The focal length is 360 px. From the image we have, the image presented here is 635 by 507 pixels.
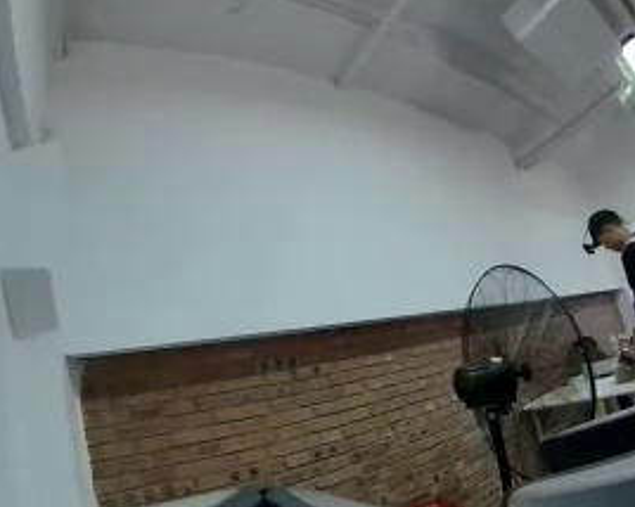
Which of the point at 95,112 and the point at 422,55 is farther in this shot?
the point at 422,55

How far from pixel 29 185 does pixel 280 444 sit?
1.33m

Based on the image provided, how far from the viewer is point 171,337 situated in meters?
1.14

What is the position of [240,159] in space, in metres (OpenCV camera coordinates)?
(-0.364, -0.463, 1.709)

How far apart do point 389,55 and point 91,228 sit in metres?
2.30

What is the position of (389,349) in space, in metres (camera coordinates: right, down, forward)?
(0.379, 0.483, 1.786)

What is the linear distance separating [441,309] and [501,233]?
45.30 inches

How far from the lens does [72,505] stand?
697 mm

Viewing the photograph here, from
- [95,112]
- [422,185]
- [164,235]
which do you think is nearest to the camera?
[164,235]

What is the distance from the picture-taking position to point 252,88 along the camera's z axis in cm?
204.7

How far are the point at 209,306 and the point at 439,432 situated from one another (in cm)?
134.8

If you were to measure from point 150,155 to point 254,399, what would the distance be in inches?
45.57

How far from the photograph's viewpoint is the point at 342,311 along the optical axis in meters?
1.56

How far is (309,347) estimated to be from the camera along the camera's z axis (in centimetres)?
156.6

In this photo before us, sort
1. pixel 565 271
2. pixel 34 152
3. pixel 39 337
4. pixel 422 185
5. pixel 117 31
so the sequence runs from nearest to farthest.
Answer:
pixel 39 337 < pixel 34 152 < pixel 117 31 < pixel 422 185 < pixel 565 271

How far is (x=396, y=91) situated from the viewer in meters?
2.80

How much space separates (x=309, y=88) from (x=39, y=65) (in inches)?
63.80

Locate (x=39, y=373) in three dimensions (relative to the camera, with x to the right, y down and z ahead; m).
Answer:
(-0.831, 0.338, 0.828)

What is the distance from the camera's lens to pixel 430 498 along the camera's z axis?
4.852 feet

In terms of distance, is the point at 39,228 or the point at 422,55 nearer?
the point at 39,228

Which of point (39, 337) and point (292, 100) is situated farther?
point (292, 100)

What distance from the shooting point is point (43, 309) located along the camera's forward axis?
2.854 ft

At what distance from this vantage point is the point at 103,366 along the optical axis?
1.10 m
